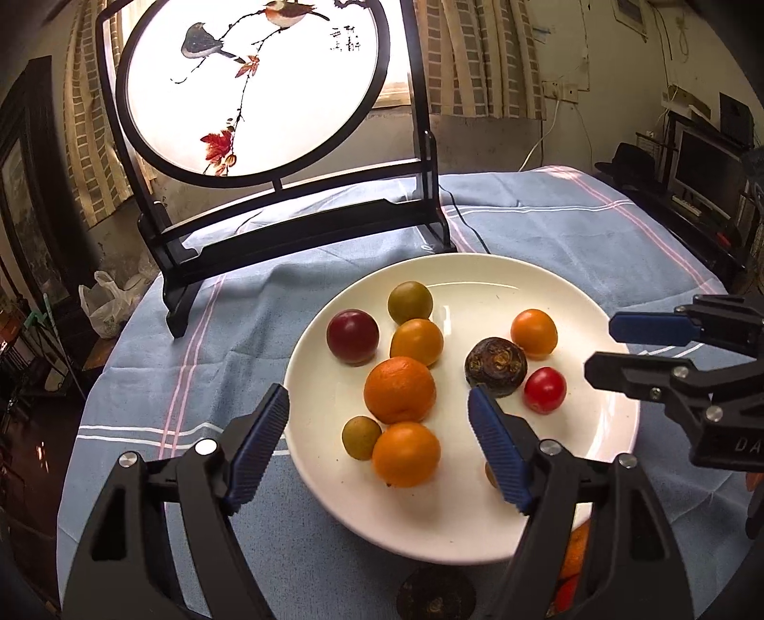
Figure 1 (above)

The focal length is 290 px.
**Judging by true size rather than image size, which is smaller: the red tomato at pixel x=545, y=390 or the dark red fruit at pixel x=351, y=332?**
red tomato

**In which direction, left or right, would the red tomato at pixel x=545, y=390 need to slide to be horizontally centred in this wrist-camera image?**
left

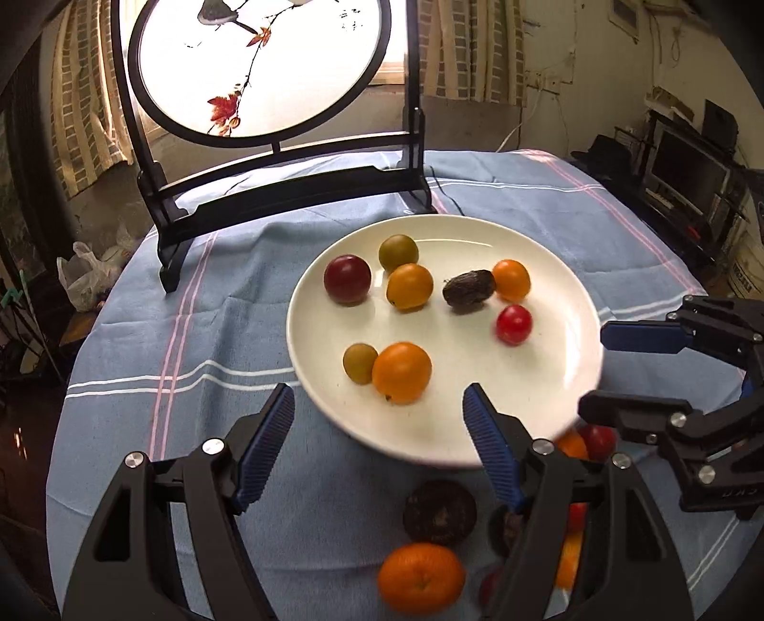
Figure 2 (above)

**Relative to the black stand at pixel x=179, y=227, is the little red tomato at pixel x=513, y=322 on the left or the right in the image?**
right

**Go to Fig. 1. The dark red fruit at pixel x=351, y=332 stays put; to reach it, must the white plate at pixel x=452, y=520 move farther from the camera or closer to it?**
farther

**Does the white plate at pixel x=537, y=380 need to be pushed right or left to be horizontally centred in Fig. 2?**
left

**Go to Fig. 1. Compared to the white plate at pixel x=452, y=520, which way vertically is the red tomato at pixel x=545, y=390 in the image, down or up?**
up

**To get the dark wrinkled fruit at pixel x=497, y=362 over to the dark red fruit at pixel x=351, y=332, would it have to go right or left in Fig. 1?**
left

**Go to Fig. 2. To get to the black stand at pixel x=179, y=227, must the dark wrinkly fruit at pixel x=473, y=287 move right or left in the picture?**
left

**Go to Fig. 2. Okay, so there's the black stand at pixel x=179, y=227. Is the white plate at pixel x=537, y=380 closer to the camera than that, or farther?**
closer

